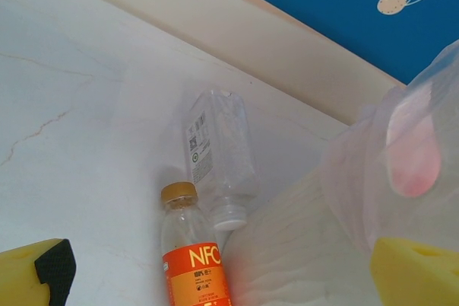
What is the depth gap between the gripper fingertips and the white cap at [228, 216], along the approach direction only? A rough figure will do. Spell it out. One hundred eighty-eight millimetres
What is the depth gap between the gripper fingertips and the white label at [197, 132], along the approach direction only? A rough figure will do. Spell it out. Two hundred seventy-four millimetres
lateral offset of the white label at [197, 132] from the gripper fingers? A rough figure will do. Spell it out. Left twenty-six millimetres
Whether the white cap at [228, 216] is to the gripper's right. Yes
